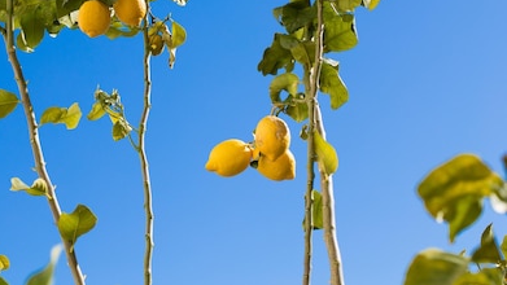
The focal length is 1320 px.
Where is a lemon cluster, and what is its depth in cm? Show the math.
Location: (257, 152)
Edges: (206, 162), (289, 147)
Span in pixels = √((289 - 206)² + (162 - 147)²) = 84 px
Physical span ≈ 14.2 cm
Distance = focal length × physical span / span in pixels = 1320 × 14.2 / 84 = 223.1 cm
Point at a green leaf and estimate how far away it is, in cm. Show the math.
Location: (458, 191)
Edges: (429, 213), (489, 167)
Span in pixels = √((489 - 429)² + (213 - 167)²) = 76 px
Physical span ≈ 7.3 cm
Distance = focal length × physical span / span in pixels = 1320 × 7.3 / 76 = 126.8 cm
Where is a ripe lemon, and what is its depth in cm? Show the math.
Location: (230, 157)
Edges: (205, 169), (250, 148)
Span in pixels = √((250 - 205)² + (169 - 148)²) = 50 px
Physical span ≈ 8.5 cm
Distance = focal length × physical span / span in pixels = 1320 × 8.5 / 50 = 224.4 cm
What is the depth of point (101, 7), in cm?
238.5
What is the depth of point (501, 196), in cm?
128.8
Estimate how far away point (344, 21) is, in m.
2.331
